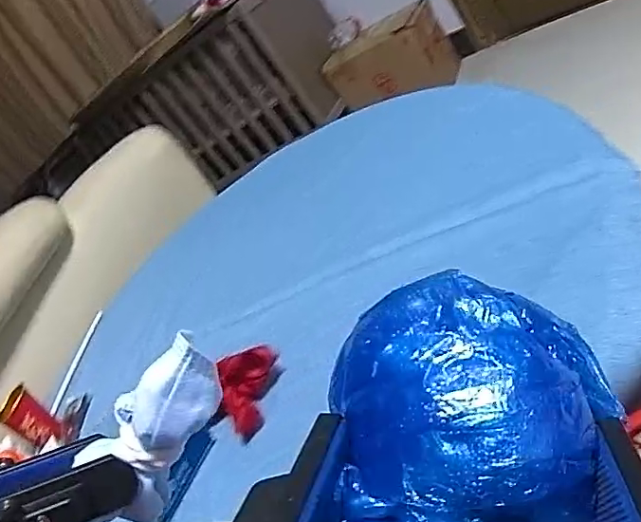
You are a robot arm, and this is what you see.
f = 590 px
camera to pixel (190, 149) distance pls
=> 2.64 m
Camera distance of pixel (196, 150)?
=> 2.64 m
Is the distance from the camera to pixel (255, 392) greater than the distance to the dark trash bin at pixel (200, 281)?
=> No dark trash bin in view, so I can't say.
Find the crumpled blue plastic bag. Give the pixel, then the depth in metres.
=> (471, 488), 0.09 m
